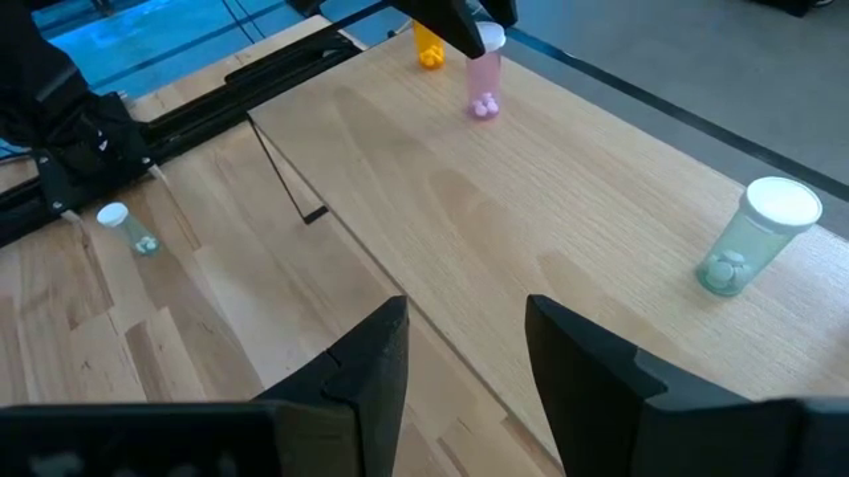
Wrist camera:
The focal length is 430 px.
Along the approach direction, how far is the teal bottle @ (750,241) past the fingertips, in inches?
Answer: 3.1 inches from the fingertips.
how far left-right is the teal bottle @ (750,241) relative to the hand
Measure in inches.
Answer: Roughly 5.0 inches to the right.
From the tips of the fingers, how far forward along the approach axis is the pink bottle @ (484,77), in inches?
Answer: 9.0 inches along the approach axis.
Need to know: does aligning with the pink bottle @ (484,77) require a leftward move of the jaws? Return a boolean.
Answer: False
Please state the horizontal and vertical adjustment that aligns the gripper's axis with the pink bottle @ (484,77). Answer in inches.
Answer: It's 1.0 inches to the right and 2.3 inches up.
